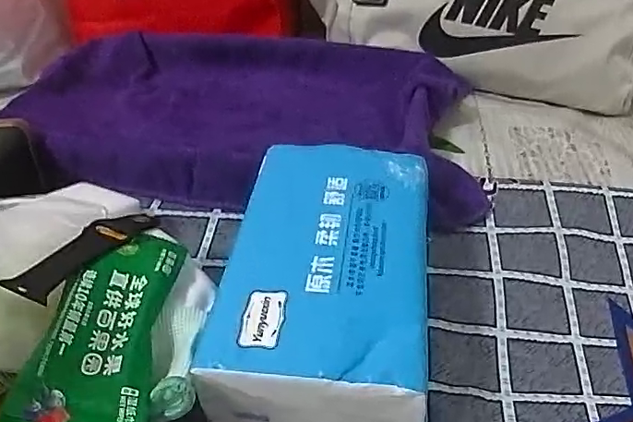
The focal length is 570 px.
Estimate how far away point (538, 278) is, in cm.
30.3
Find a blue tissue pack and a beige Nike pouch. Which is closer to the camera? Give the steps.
Blue tissue pack: pixel (310, 357), depth: about 20.4 cm
Beige Nike pouch: pixel (535, 11), depth: about 41.6 cm
Depths: 20.4 < 41.6
Closer to the camera: blue tissue pack
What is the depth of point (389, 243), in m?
0.242
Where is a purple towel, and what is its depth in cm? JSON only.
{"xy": [146, 115], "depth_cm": 44.5}
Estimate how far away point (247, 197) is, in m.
0.347
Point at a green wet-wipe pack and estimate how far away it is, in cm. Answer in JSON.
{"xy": [79, 394], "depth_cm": 19.9}
